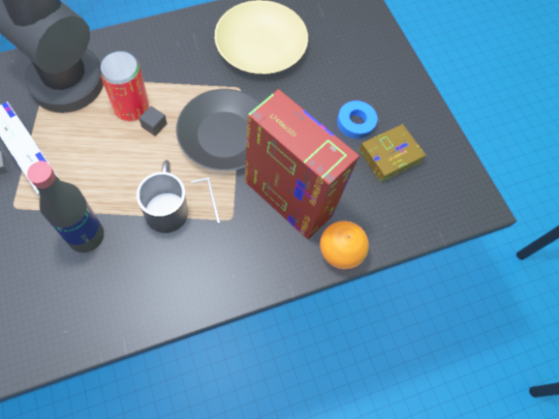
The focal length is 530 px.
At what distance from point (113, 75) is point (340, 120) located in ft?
1.30

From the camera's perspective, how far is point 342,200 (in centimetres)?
91.1

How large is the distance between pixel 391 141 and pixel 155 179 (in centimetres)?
41.0

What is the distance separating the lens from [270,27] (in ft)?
3.41

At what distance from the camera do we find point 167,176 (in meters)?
0.83

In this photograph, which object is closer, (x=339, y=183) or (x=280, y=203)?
(x=339, y=183)

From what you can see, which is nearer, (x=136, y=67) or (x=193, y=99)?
(x=136, y=67)

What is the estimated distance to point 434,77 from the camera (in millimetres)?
1868

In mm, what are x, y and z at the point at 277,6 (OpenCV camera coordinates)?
(-4, -401, 1029)

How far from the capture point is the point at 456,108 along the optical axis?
1.82 meters

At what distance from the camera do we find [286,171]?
2.466 ft

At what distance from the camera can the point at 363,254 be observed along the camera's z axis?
82.3 centimetres

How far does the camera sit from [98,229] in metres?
0.82

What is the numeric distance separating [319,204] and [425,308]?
923mm

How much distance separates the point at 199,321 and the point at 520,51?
1673mm

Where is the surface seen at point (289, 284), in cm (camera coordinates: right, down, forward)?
(1.5, 11.7, 84.8)
